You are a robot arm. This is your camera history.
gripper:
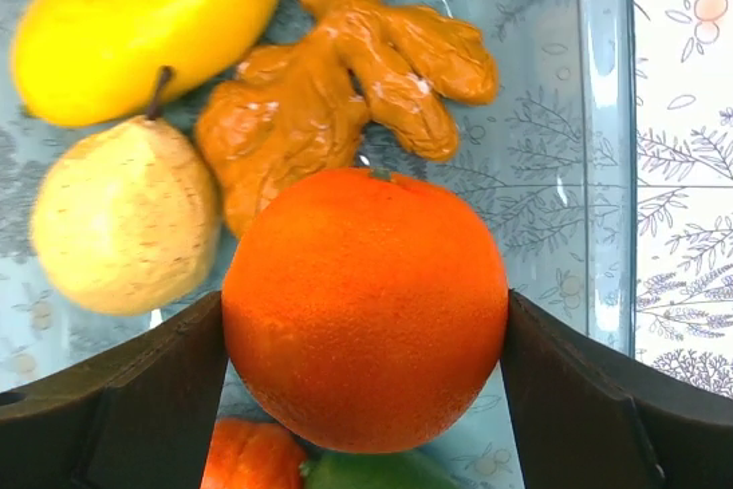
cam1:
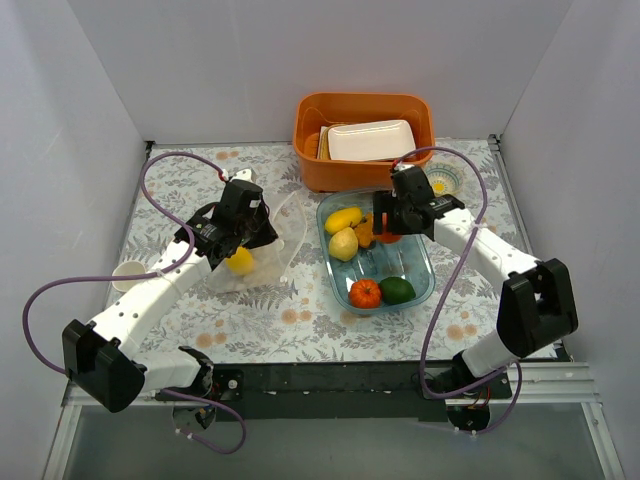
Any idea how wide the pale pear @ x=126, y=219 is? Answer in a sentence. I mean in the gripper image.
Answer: The real-world width of the pale pear @ x=126, y=219 is close to 7.1 centimeters.
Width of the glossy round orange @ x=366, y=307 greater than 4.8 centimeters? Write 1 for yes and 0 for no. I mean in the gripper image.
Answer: 1
